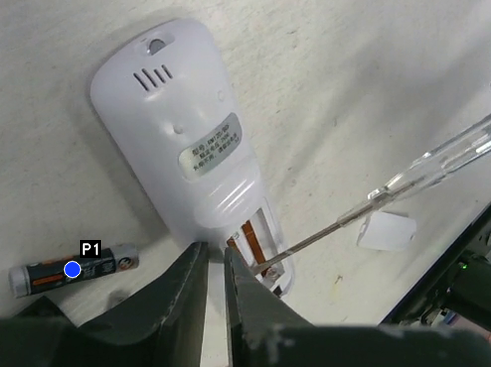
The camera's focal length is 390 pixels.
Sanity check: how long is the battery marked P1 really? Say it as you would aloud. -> Four centimetres.
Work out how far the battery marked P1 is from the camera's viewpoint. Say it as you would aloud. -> Thirteen centimetres.
